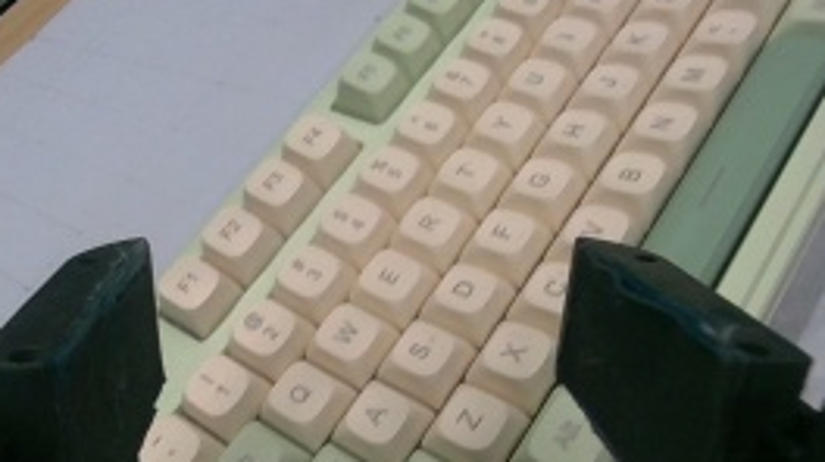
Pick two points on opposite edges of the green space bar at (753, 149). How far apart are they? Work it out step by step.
Real size ≈ 1.8 cm
Opposite edges: (712, 125), (780, 165)
Apparent size = √((780 − 712)² + (165 − 125)²) = 79 px
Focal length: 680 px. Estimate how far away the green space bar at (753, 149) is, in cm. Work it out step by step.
Depth = focal length × real size ÷ apparent size = 680 × 1.8 ÷ 79 = 15.5 cm
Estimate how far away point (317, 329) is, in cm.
17.4
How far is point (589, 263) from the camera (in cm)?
10.1
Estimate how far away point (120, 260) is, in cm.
9.9
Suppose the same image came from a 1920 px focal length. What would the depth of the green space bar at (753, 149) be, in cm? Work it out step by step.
Depth = focal length × real size ÷ apparent size = 1920 × 1.8 ÷ 79 = 43.7 cm
